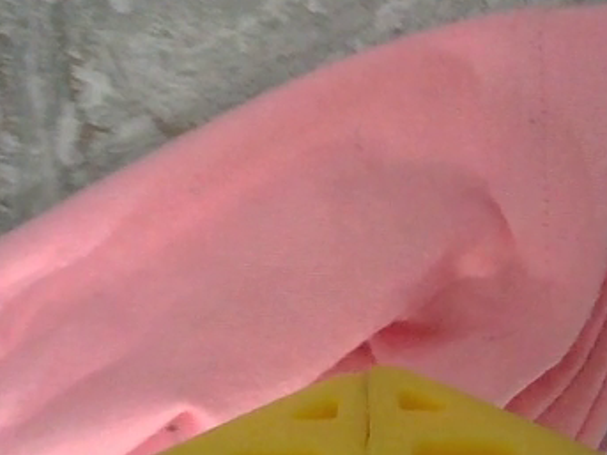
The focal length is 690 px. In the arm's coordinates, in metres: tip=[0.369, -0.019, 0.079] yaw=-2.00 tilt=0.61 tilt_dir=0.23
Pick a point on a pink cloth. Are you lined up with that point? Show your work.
Pink cloth: pixel (441, 206)
Where the gripper would land if lowered vertically: (468, 320)
Error right in the image ~ -0.005 m
Error up in the image ~ 0.024 m
Image right, in the arm's axes = (cos(yaw), sin(yaw)) = (cos(-2.00), sin(-2.00)) = (-0.416, -0.909)
Image up, in the arm's axes = (-sin(yaw), cos(yaw)) = (0.909, -0.416)
Move = error right * image right + error up * image up = -0.005 * (-0.416, -0.909) + 0.024 * (0.909, -0.416) = (0.024, -0.005) m
Target = tip + move = (0.369, -0.019) + (0.024, -0.005) = (0.393, -0.024) m
Length of the move = sqrt(0.024**2 + (-0.005)**2) = 0.025 m
Lined up (within 0.02 m)? 0.025 >= 0.02, so no
